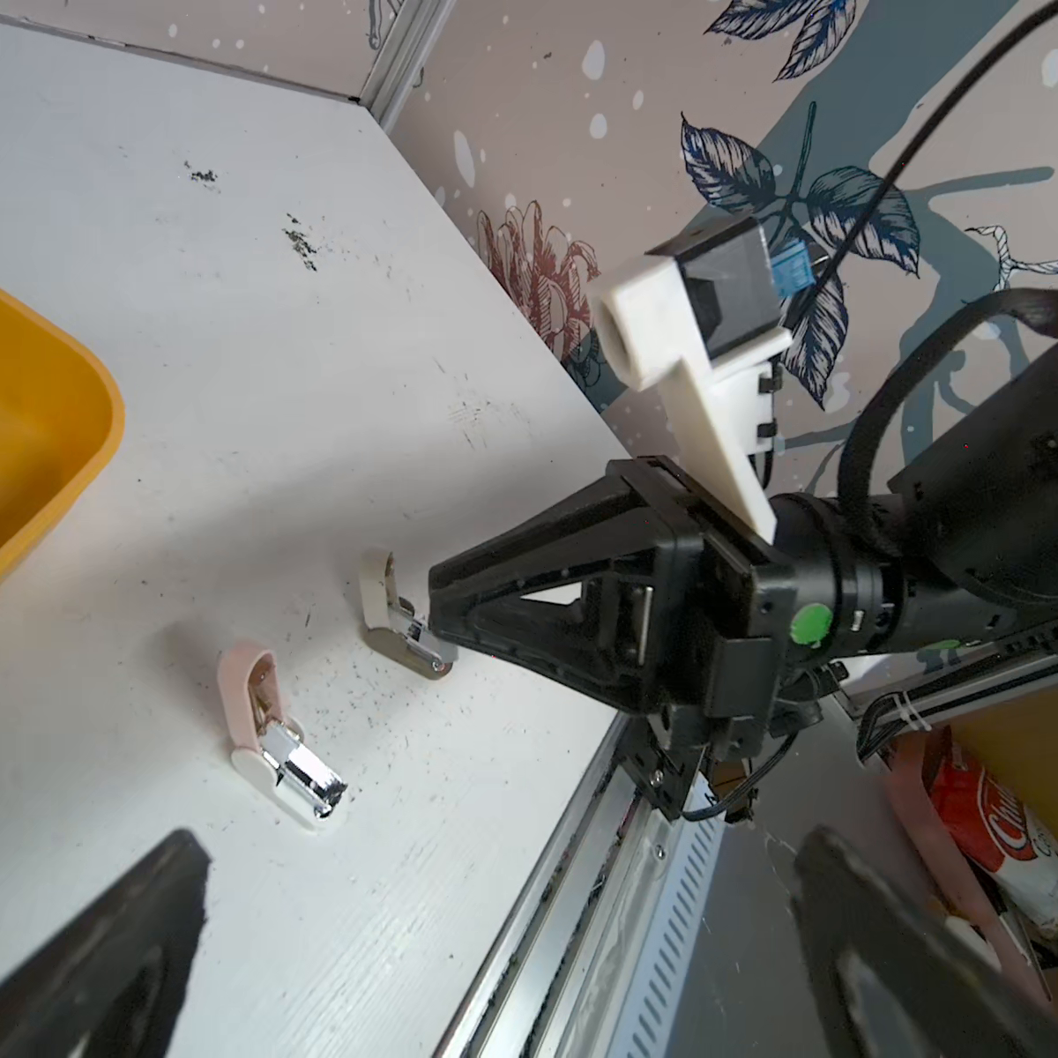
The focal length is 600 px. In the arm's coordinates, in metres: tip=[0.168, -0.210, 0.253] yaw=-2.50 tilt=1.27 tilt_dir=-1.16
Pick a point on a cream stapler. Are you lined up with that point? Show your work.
Cream stapler: at (377, 587)
Going straight down, the gripper lands at: (138, 999)
Offset right in the image ≈ 0.060 m
Offset up in the image ≈ 0.190 m
Image right, in the arm's axes = (cos(yaw), sin(yaw)) = (cos(-2.50), sin(-2.50)) = (-0.801, -0.598)
Image up, in the arm's axes = (-sin(yaw), cos(yaw)) = (0.598, -0.801)
Move = offset right × image right + offset up × image up = 0.060 × (-0.801, -0.598) + 0.190 × (0.598, -0.801) = (0.066, -0.188) m
Target = tip + move = (0.168, -0.210) + (0.066, -0.188) = (0.234, -0.398) m
Distance to move = √(0.066² + (-0.188)²) = 0.199 m
Lined up (within 0.02 m)? 0.199 ≥ 0.02, so no
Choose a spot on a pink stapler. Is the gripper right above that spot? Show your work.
Pink stapler: at (243, 706)
Going straight down, the gripper lands at: (138, 999)
Offset right in the image ≈ -0.002 m
Offset up in the image ≈ 0.096 m
Image right, in the arm's axes = (cos(yaw), sin(yaw)) = (cos(-2.50), sin(-2.50)) = (-0.801, -0.598)
Image up, in the arm's axes = (-sin(yaw), cos(yaw)) = (0.598, -0.801)
Move = offset right × image right + offset up × image up = -0.002 × (-0.801, -0.598) + 0.096 × (0.598, -0.801) = (0.059, -0.076) m
Target = tip + move = (0.168, -0.210) + (0.059, -0.076) = (0.227, -0.286) m
Distance to move = √(0.059² + (-0.076)²) = 0.096 m
Lined up (within 0.02 m)? 0.096 ≥ 0.02, so no
